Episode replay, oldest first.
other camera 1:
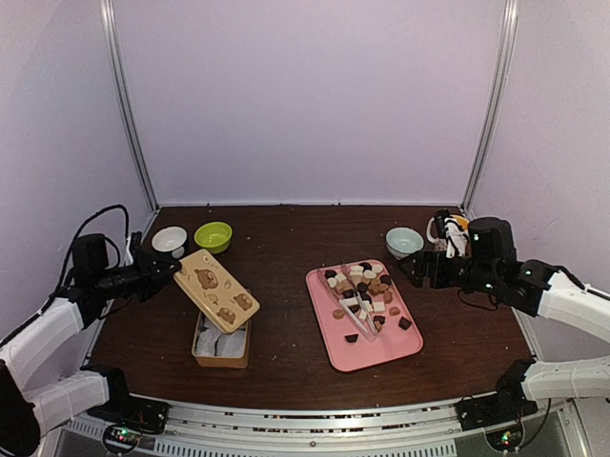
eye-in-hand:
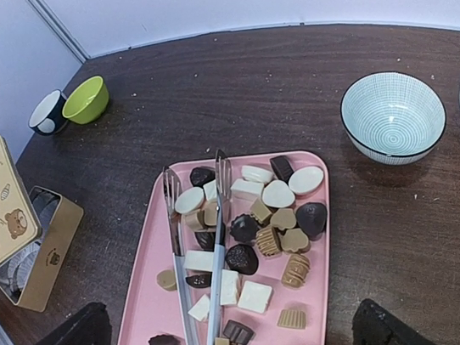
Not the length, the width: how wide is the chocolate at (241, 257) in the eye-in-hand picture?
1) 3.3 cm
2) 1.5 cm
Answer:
1
